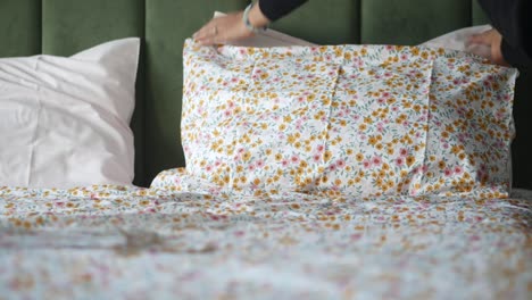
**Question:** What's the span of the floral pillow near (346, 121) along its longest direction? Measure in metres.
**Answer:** About 0.66 metres

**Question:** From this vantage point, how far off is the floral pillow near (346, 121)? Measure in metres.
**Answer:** About 2.07 metres

